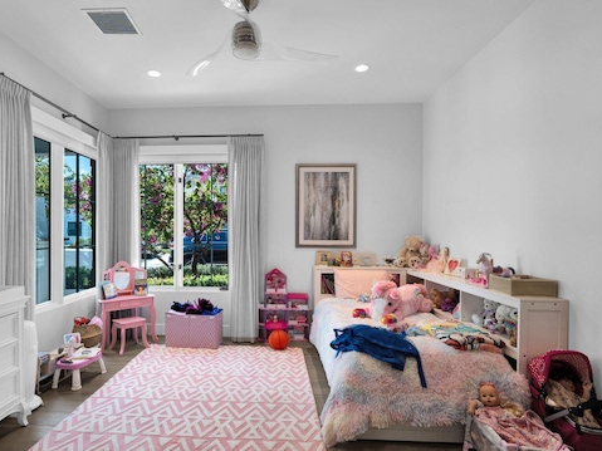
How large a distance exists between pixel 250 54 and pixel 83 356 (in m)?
2.81

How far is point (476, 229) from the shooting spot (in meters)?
3.34

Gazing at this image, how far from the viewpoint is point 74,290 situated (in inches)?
145

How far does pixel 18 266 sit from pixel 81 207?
1.38m

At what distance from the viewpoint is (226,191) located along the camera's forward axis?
454 cm

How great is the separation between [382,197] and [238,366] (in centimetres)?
260

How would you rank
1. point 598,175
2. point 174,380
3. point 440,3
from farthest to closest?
point 174,380 > point 440,3 > point 598,175

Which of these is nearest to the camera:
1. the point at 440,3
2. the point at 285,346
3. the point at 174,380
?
the point at 440,3

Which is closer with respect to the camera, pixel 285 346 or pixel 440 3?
pixel 440 3

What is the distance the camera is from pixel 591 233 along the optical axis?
2.13 m

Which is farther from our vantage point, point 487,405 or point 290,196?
point 290,196

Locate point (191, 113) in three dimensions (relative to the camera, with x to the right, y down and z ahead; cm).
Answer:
(-140, -143, 442)

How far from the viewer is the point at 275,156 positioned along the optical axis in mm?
4467

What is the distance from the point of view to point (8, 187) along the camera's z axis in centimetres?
246

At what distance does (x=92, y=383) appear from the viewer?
2.94 meters

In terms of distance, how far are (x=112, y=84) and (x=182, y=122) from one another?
95 cm

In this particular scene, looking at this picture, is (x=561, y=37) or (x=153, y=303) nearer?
(x=561, y=37)

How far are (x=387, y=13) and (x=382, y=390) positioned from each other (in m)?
2.56

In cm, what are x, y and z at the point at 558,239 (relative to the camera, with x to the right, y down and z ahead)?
(156, 8, 236)

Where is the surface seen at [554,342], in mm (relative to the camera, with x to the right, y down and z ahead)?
(1510, 703, 2322)

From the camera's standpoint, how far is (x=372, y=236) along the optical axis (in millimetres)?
4537

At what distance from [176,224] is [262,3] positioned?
2.92m

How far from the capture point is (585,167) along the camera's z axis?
7.12 feet
